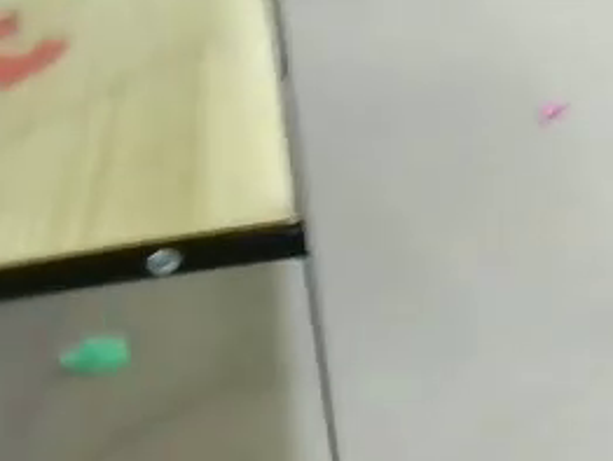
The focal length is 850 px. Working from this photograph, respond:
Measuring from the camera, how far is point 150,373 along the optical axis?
405mm

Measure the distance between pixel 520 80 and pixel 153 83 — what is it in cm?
37.3

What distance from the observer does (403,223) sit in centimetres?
47.7

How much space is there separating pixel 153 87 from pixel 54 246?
86 millimetres

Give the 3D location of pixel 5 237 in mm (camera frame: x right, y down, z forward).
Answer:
(-84, 1, 227)

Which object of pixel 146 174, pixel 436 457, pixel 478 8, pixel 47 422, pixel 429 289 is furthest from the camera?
pixel 478 8

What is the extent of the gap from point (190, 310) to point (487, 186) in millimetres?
192

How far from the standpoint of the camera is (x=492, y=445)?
1.151ft

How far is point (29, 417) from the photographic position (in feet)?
1.274

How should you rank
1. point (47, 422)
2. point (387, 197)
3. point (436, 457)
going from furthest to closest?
point (387, 197) → point (47, 422) → point (436, 457)

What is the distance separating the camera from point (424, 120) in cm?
56.0

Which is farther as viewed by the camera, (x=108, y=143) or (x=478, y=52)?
(x=478, y=52)

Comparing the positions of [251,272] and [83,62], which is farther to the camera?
[251,272]

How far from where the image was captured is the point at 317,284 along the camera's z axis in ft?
1.456

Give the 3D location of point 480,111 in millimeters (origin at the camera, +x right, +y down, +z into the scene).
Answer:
(119, -81, 565)

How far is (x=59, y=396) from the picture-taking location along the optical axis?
1.310 ft

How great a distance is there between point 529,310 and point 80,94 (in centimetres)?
24.4

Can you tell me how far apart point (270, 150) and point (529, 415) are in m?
0.191

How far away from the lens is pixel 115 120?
0.271m

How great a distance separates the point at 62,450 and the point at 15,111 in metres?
0.168

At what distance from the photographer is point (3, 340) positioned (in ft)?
1.425

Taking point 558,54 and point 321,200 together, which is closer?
point 321,200

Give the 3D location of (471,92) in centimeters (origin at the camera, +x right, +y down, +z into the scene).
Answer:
(11.6, -9.7, 58.4)
